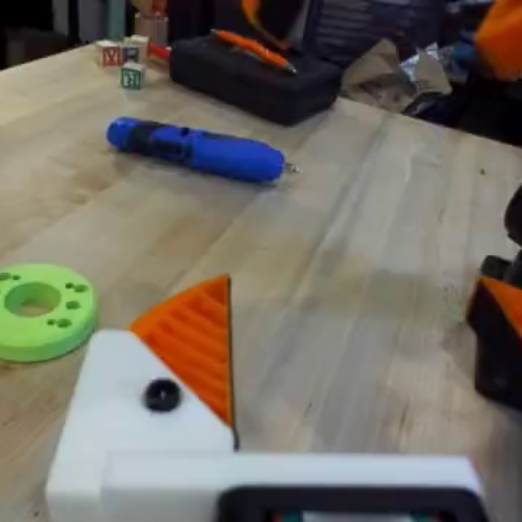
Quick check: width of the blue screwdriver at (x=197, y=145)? 4.5 centimeters
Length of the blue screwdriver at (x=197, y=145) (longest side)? 21.0 centimeters
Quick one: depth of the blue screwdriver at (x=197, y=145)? 59.0 centimeters
